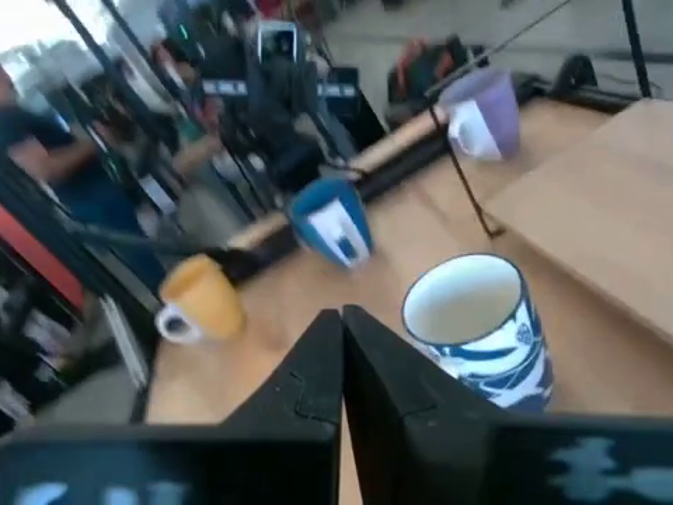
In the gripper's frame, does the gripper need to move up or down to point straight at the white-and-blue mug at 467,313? It's down.
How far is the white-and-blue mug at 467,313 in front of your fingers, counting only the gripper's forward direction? 19.1 centimeters forward.
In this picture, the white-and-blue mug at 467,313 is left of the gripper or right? Right for the white-and-blue mug at 467,313.
